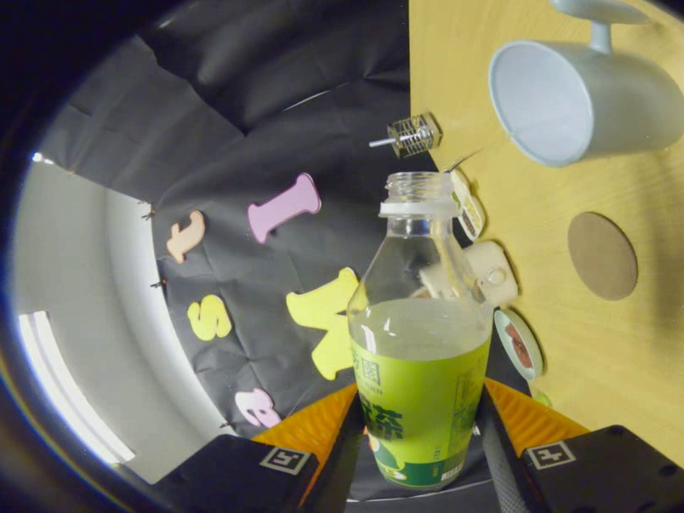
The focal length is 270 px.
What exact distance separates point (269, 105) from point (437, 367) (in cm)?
110.0

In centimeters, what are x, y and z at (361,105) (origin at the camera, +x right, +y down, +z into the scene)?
(2.6, -59.9, 81.1)

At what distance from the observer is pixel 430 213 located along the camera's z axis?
0.097m

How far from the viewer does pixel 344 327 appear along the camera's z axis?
85.9 centimetres

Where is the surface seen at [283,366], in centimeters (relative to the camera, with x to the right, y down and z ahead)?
(-24.4, 46.0, 94.3)

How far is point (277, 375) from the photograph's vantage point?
95.4 centimetres

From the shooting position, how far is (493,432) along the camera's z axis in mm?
73

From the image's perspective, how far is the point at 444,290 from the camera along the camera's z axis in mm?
91

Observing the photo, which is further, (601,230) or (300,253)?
(300,253)

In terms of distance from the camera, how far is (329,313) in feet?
2.872

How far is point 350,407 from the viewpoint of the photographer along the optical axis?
110 millimetres

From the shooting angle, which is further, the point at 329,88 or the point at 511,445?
the point at 329,88

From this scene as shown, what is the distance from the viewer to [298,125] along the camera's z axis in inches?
34.81

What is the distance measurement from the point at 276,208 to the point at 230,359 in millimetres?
723

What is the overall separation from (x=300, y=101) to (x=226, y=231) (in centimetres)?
62.5

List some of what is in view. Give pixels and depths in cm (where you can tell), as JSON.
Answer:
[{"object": "bottle", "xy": [419, 339], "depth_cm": 8.7}, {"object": "smooth pale-blue cup", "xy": [585, 101]}]

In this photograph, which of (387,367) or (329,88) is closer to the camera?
(387,367)

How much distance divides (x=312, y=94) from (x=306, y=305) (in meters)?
0.884
